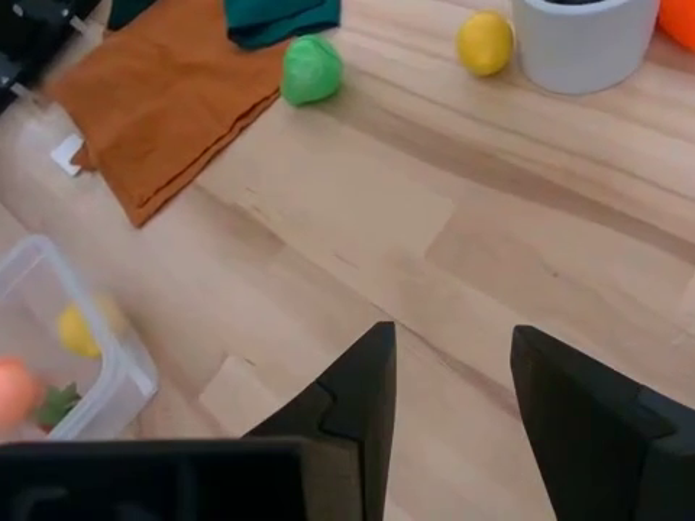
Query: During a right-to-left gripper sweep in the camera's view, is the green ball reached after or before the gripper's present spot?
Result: After.
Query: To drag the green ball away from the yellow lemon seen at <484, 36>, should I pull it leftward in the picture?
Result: Yes.
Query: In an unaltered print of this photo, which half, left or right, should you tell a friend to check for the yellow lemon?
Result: Right.
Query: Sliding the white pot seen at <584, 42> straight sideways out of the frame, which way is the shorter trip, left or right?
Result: Right.
